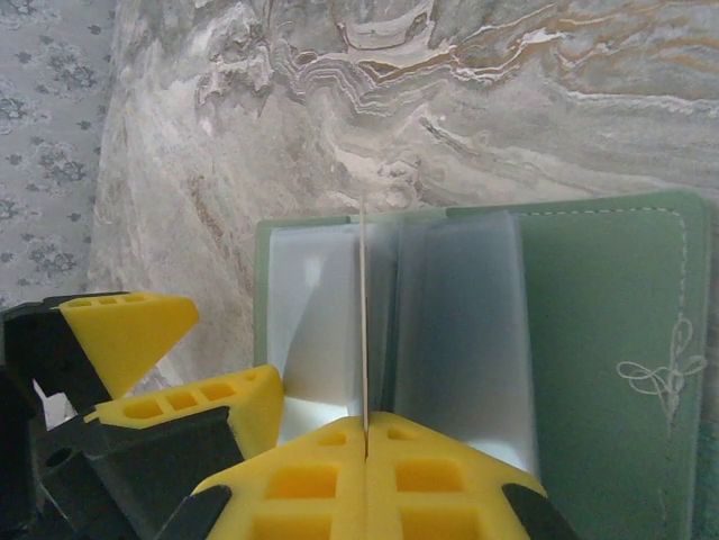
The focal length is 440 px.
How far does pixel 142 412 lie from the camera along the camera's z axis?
13.1 centimetres

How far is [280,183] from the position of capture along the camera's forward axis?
7.84 inches

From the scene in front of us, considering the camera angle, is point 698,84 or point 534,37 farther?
point 534,37

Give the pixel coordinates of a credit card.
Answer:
(365, 326)

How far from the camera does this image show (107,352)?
0.218 meters

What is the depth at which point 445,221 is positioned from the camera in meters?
0.113

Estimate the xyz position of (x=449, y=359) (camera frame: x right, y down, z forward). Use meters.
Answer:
(0.022, 0.022, 0.107)

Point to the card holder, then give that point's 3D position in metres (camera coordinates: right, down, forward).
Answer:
(595, 316), at (0.051, 0.010, 0.095)

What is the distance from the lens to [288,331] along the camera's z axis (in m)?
0.158

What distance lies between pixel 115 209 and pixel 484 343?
0.441 meters

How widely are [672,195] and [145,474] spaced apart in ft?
0.463

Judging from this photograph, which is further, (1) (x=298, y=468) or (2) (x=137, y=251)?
(2) (x=137, y=251)

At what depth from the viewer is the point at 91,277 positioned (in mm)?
503

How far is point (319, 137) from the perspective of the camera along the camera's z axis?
0.582 feet

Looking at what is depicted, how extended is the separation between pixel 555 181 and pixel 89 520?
0.480 feet

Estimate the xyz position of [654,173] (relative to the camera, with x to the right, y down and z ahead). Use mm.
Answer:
(59, -20, 88)

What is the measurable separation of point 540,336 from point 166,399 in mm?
111

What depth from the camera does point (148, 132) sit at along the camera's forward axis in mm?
365

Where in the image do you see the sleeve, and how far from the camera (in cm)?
(461, 326), 10.6 cm

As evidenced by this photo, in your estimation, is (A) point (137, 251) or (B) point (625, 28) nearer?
(B) point (625, 28)
